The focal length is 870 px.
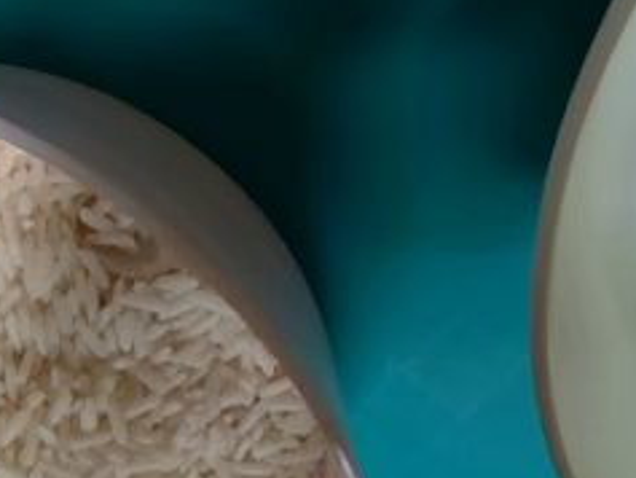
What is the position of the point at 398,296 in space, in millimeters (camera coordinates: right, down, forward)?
(12, 9, 130)

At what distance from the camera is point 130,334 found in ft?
0.39

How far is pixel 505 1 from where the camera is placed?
0.368 ft

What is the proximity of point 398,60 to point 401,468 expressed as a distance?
0.07 meters

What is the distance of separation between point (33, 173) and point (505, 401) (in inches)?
3.07

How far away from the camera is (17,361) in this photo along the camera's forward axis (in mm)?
119

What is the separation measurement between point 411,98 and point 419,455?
0.195 feet

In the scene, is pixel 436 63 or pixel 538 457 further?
pixel 538 457

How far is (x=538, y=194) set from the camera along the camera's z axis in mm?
122

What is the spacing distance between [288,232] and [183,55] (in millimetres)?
29

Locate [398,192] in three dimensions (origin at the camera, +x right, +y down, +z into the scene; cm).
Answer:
(1.1, -0.6, 12.4)

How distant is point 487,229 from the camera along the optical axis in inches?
4.90

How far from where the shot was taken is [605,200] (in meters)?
0.10

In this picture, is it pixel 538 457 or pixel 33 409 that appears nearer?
pixel 33 409

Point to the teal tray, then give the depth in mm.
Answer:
[441, 189], 123 mm

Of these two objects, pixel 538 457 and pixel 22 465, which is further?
pixel 538 457

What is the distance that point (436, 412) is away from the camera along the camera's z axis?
138 mm

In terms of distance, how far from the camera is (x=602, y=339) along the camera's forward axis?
0.10 metres
